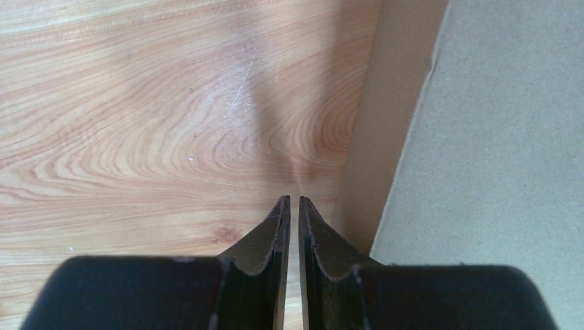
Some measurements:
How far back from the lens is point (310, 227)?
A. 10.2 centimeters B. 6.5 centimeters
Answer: A
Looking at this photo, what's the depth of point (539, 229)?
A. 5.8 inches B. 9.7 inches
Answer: A
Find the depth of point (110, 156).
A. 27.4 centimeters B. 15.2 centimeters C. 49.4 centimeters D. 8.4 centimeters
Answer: B
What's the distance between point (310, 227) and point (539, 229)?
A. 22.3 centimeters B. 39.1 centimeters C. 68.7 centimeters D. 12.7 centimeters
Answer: D
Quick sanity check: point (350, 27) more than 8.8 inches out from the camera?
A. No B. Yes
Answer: A
